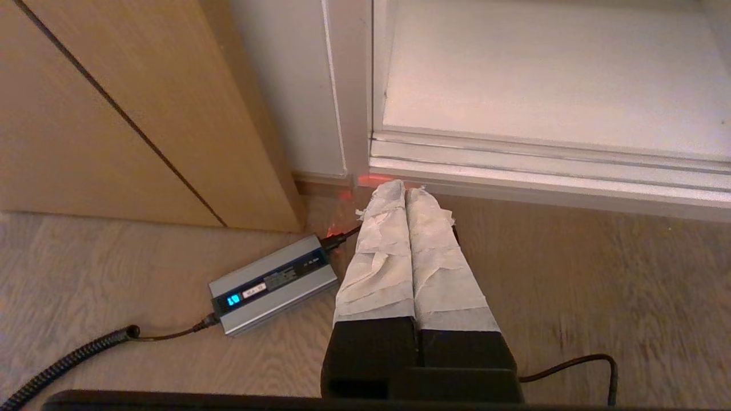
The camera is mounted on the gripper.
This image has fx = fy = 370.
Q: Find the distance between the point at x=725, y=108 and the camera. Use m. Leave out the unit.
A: 0.813
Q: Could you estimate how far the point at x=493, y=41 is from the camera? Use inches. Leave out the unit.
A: 35.5
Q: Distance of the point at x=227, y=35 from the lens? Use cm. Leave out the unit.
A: 34.7
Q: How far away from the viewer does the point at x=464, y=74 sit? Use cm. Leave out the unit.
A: 86.0
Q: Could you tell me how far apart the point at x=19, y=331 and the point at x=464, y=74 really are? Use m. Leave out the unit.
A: 1.060
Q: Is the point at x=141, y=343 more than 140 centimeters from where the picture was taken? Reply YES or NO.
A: NO
